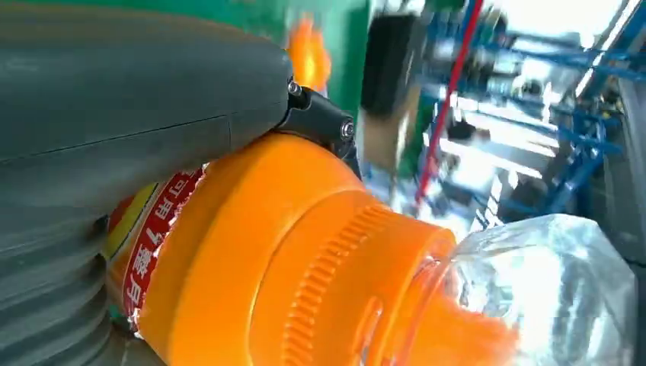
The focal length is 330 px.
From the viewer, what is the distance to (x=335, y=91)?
748 mm

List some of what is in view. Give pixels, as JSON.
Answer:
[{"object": "bottle", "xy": [289, 258]}]

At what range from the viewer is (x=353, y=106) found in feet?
2.845

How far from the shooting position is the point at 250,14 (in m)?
0.440
